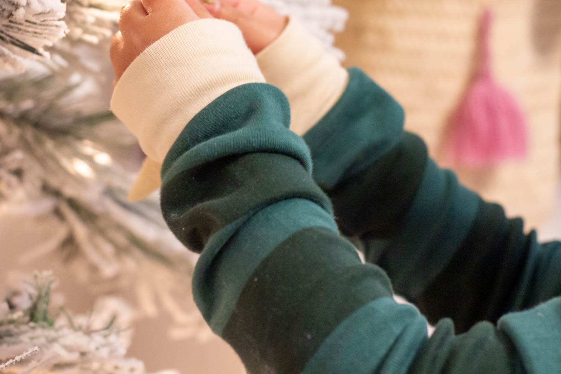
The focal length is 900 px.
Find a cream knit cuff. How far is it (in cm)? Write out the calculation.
Location: (181, 80)
Endpoints: (127, 126), (240, 32)
Span in the image = √((240 - 127)² + (126 - 32)²) = 147 px
Real span ≈ 8.3 cm
Depth = focal length × real span / span in the image = 900 × 8.3 / 147 = 50.8 cm
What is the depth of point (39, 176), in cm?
74.6
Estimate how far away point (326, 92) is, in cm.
66.3
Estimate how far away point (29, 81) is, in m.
0.737
